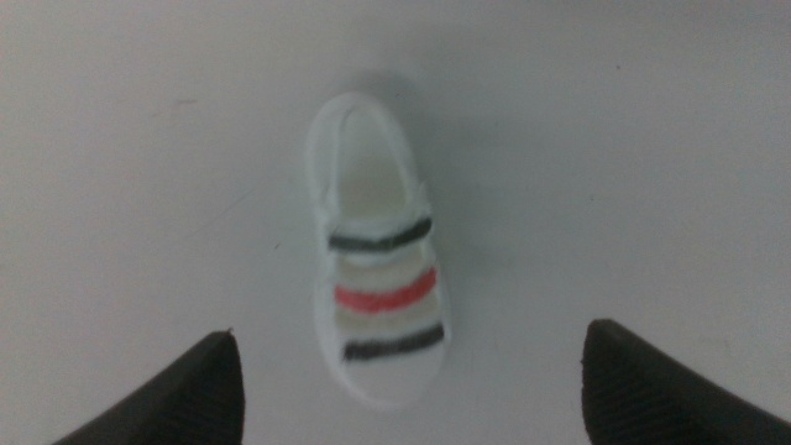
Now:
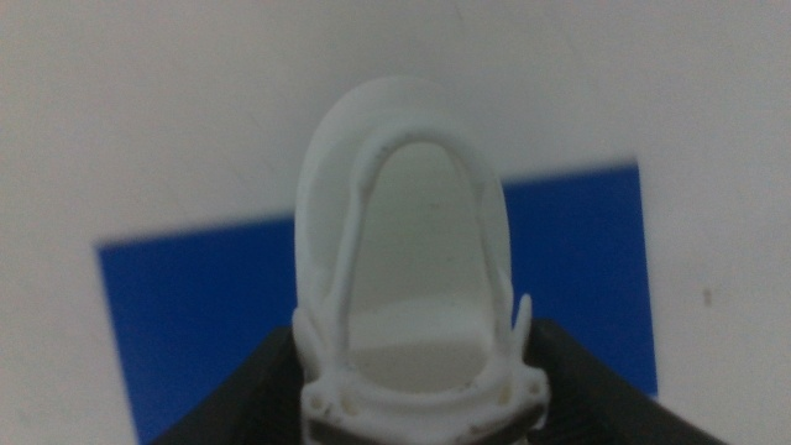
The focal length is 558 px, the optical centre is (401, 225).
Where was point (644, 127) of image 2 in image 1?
out of view
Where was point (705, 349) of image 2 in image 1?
out of view
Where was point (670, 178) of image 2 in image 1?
out of view
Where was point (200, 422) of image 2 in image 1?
on the gripper
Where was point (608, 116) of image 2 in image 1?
out of view
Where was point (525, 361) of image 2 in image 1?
on the gripper
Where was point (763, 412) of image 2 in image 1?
out of view
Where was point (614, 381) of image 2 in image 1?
on the gripper
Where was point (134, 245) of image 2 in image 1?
out of view
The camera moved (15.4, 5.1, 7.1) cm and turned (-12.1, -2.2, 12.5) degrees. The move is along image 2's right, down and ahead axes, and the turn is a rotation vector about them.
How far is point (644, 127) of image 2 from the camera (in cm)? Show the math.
In image 1: out of view, so can't triangulate
Depth by eye ≈ 19.5 cm
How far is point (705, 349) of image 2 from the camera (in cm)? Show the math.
In image 1: out of view, so can't triangulate
Depth by eye ≈ 20.5 cm
